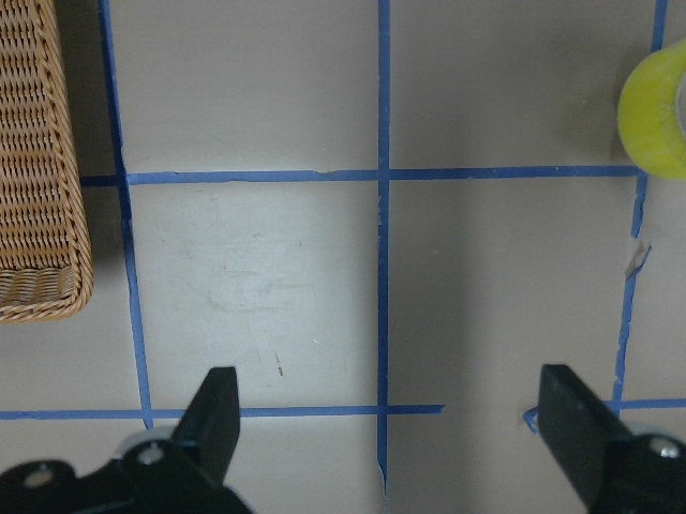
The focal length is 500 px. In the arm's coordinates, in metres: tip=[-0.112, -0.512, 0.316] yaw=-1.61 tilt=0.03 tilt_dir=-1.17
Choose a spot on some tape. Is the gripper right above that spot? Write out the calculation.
Tape: pixel (651, 133)
Spot straight below the gripper: (361, 232)
Error right in the image ≈ 0.220 m
Error up in the image ≈ 0.084 m
Image right, in the arm's axes = (cos(yaw), sin(yaw)) = (cos(-1.61), sin(-1.61)) = (-0.039, -0.999)
Image up, in the arm's axes = (-sin(yaw), cos(yaw)) = (0.999, -0.039)
Move = error right × image right + error up × image up = 0.220 × (-0.039, -0.999) + 0.084 × (0.999, -0.039) = (0.075, -0.223) m
New position = tip + move = (-0.112, -0.512) + (0.075, -0.223) = (-0.037, -0.735) m
Distance to move = √(0.075² + (-0.223)²) = 0.235 m
Lined up (within 0.02 m)? 0.235 ≥ 0.02, so no
